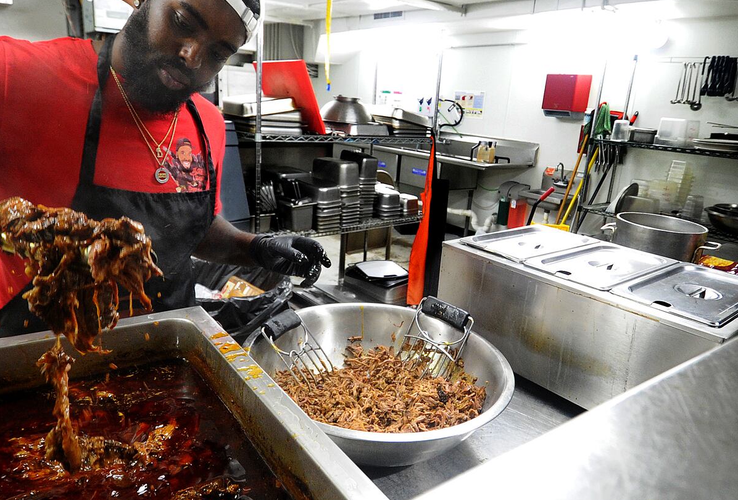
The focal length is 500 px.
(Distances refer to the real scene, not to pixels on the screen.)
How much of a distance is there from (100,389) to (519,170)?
18.7ft

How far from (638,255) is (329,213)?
6.06ft

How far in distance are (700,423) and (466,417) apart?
122 centimetres

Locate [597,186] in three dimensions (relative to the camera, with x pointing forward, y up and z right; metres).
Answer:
(5.32, 0.67, 2.38)

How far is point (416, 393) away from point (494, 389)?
24 cm

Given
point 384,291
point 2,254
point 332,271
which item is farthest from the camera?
point 332,271

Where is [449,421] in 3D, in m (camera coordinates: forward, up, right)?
(1.45, -0.49, 0.23)

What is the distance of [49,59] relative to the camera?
1728 millimetres

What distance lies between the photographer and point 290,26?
7.82 metres

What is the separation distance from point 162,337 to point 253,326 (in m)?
1.07

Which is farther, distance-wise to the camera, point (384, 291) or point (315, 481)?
point (384, 291)

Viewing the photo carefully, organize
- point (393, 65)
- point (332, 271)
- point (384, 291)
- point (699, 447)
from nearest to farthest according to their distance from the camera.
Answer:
point (699, 447)
point (384, 291)
point (332, 271)
point (393, 65)

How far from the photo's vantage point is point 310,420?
101 centimetres

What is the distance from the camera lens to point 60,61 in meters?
1.75

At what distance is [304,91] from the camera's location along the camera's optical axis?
3.20 meters

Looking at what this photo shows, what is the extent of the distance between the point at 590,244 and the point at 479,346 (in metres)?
0.88

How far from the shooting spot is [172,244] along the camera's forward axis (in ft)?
6.67

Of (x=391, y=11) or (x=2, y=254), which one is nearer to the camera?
(x=2, y=254)

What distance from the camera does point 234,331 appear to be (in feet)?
8.03

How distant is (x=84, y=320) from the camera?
113 cm

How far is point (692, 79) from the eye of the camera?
462 centimetres

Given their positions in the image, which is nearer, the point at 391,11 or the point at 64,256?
the point at 64,256

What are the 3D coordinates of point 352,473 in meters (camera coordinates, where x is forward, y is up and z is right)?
(0.87, -0.39, -0.03)
